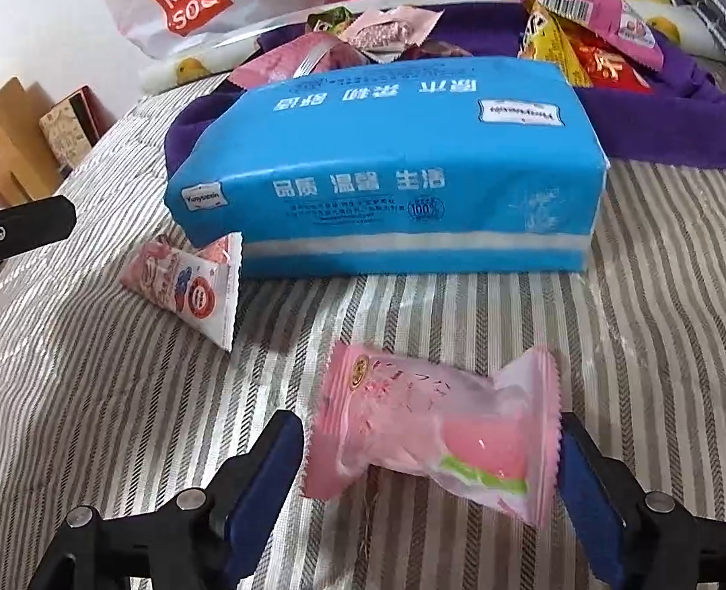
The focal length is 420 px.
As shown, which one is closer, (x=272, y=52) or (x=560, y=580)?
(x=560, y=580)

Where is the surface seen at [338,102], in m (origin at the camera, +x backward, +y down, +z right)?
(-0.141, -0.070, -0.011)

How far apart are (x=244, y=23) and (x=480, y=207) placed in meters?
0.406

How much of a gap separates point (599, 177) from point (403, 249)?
0.072 metres

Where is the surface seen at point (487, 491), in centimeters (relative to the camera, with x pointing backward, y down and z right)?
(-8.7, 4.6, 2.8)

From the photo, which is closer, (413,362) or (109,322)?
(413,362)

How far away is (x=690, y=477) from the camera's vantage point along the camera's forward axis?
0.286ft

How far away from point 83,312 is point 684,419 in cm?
28.6

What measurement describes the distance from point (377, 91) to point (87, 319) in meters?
0.191

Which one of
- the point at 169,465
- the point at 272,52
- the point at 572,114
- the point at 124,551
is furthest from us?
the point at 272,52

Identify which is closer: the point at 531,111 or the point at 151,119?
the point at 531,111

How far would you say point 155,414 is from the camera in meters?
0.149

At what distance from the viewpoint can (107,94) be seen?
62.5 cm

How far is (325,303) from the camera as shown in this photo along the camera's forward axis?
0.523 feet

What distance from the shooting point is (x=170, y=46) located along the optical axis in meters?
0.396

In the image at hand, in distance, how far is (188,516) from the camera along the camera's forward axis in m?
0.067

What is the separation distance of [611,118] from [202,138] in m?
0.191

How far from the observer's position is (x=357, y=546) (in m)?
0.105

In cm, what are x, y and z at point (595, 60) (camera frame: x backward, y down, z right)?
(-19.9, -15.0, 13.8)

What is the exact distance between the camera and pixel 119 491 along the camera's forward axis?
0.132 meters

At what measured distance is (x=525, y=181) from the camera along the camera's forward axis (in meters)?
0.111

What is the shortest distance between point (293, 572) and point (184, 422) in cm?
7.1

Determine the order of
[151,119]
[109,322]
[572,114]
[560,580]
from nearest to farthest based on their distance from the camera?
[560,580], [572,114], [109,322], [151,119]
